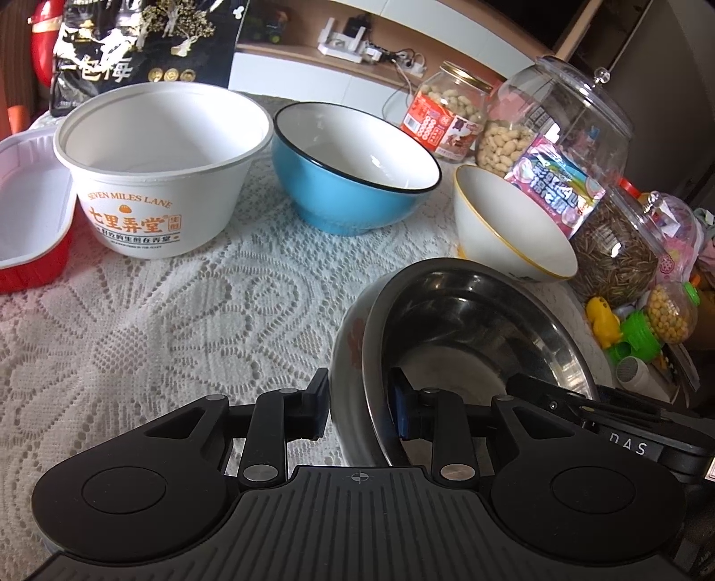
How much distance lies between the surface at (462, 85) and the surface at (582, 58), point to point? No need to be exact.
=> Around 210 cm.
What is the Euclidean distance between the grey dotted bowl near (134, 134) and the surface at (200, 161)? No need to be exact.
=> I can't find the grey dotted bowl in this picture.
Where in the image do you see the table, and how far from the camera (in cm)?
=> (157, 322), 17 cm
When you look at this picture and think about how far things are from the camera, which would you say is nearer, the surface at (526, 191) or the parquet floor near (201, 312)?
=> The camera can't see the parquet floor from here.
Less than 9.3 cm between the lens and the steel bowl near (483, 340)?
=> no
